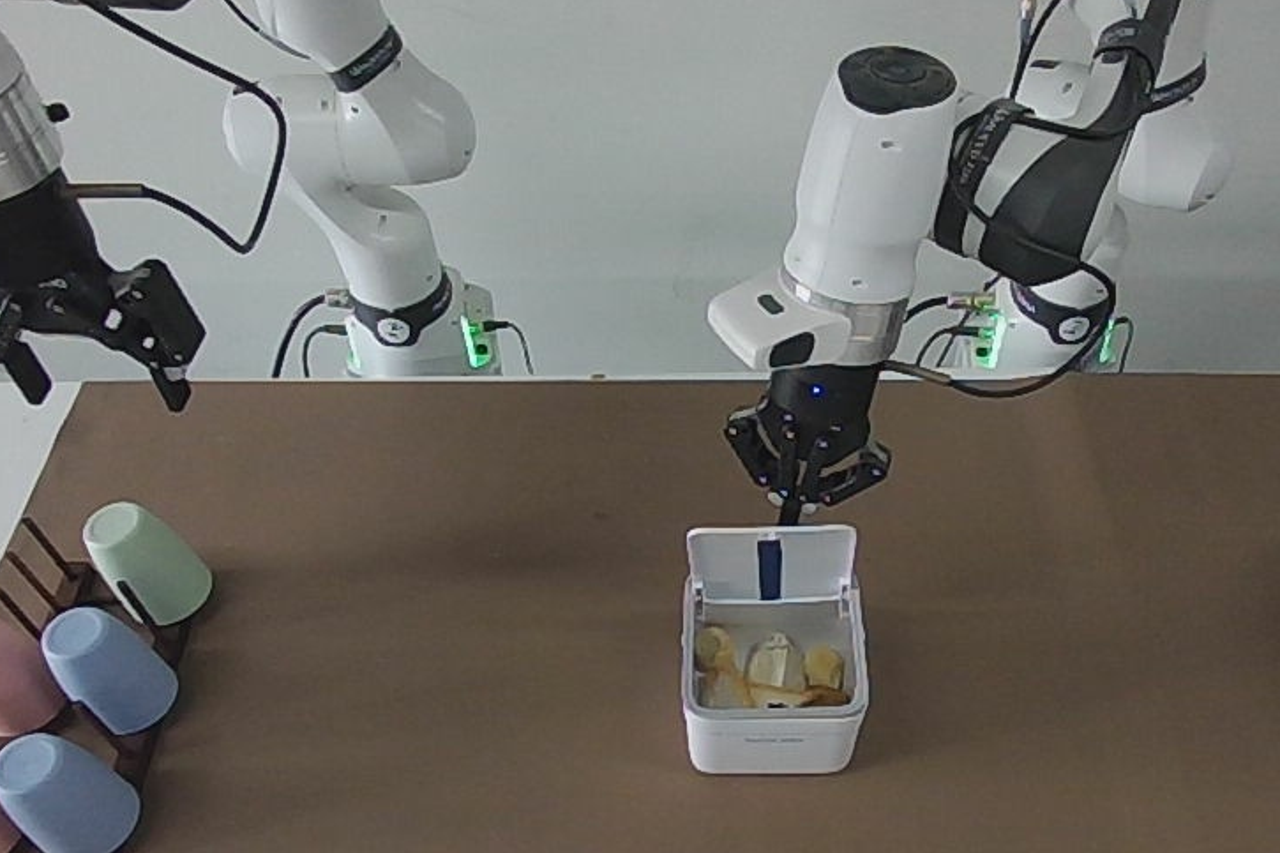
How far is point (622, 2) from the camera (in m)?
1.51
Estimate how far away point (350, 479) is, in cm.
114.6
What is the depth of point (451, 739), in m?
0.97
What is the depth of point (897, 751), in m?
0.97
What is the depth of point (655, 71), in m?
1.60
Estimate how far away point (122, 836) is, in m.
0.89
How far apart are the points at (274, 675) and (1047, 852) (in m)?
0.71
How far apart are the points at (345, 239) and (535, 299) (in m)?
0.76
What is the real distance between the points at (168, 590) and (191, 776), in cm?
17.3
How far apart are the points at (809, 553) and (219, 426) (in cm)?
70.8
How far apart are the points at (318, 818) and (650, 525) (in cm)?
42.0
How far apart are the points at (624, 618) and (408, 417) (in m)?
0.37
